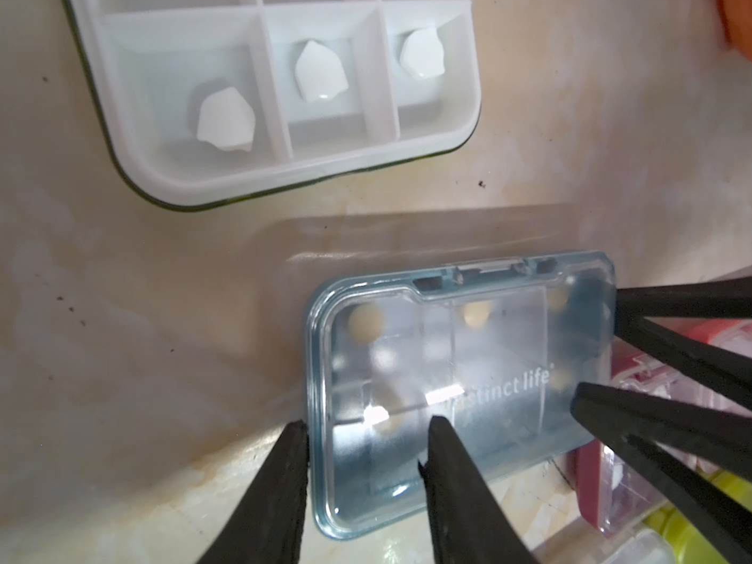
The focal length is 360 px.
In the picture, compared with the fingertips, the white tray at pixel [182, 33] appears higher.
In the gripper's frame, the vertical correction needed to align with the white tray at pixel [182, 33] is 9.1 centimeters up.
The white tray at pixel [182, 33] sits 10.1 centimeters from the gripper's fingertips.
